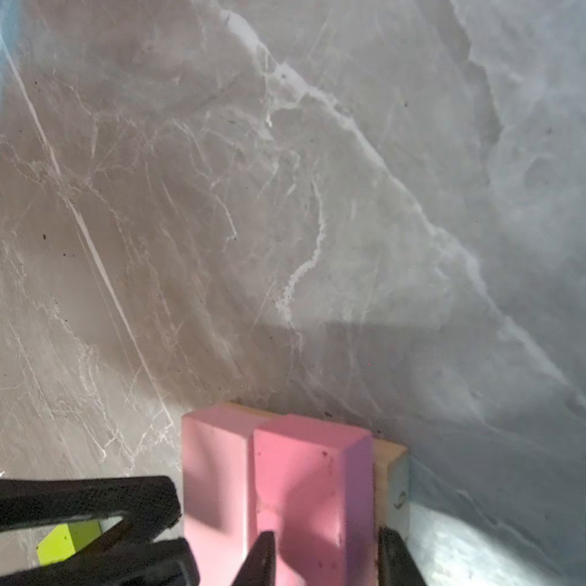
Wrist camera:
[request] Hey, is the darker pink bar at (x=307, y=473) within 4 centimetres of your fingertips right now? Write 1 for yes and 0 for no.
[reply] 1
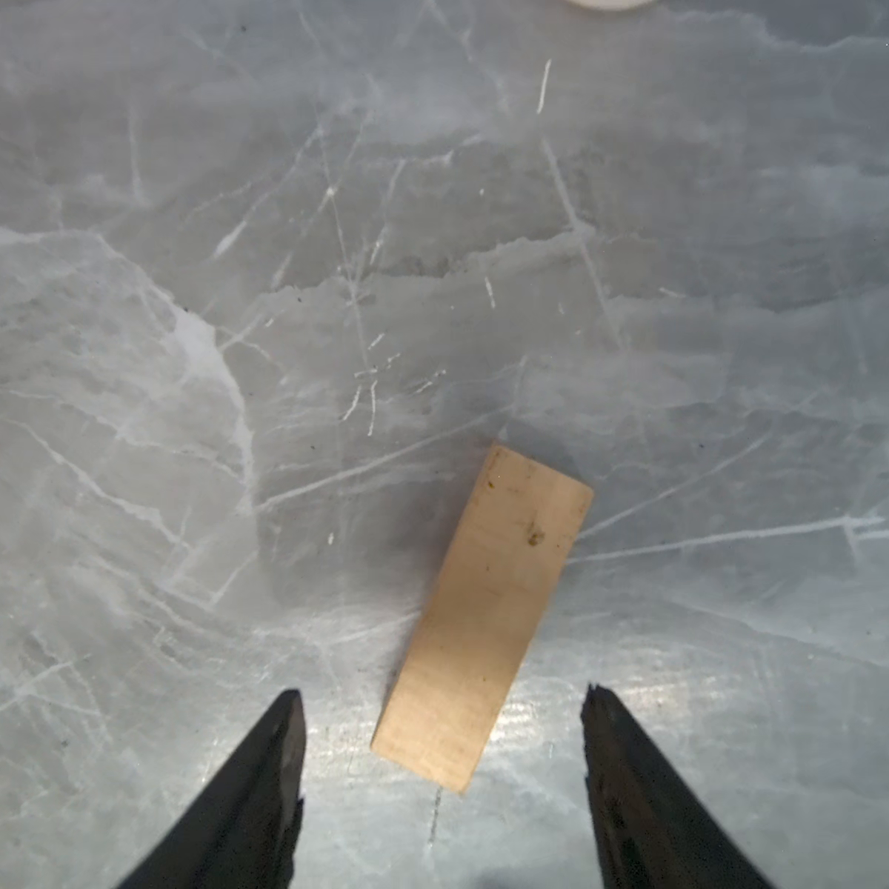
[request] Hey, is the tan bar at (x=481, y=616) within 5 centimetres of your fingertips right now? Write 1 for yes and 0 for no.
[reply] 1
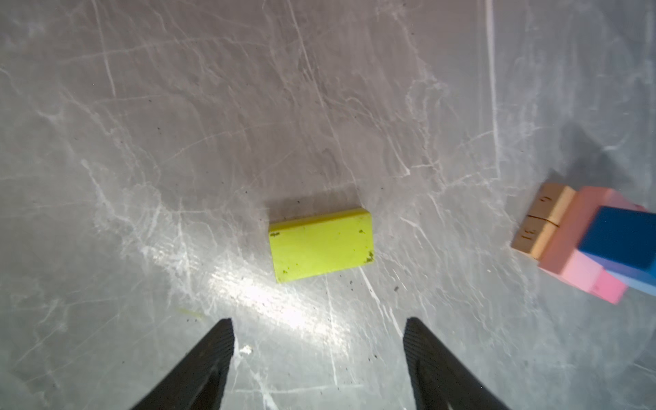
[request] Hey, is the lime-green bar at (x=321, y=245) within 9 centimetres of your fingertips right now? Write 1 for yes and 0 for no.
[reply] 1
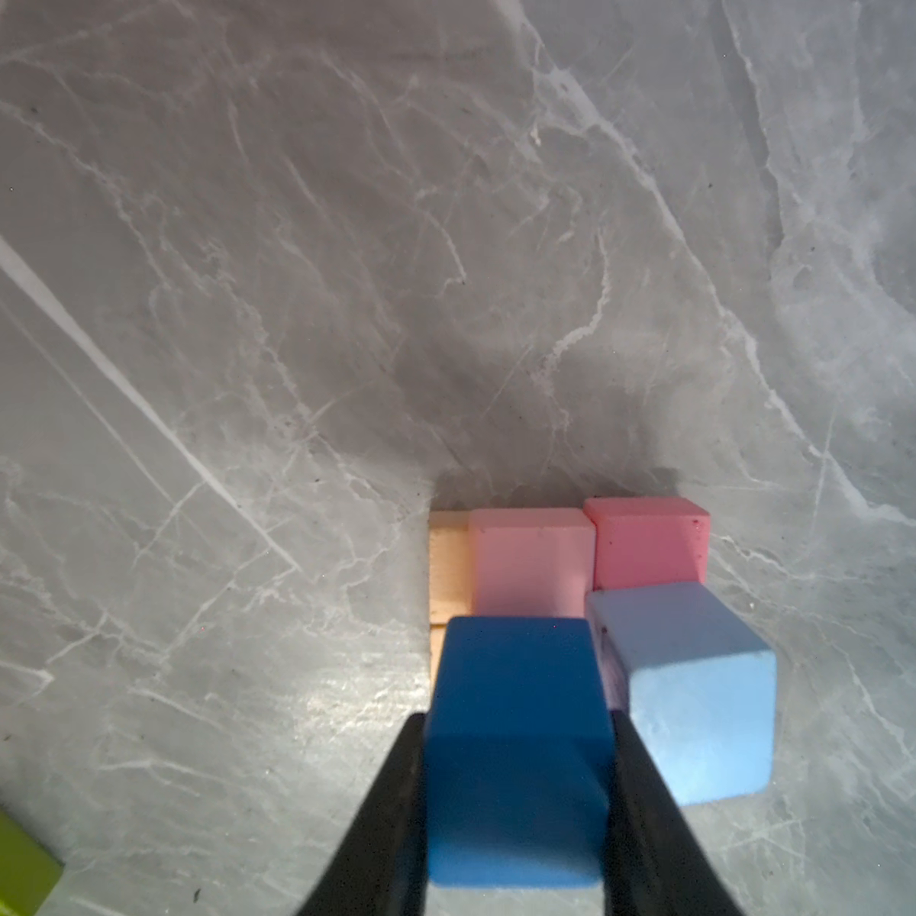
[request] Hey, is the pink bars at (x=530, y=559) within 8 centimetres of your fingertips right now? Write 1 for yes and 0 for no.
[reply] 1
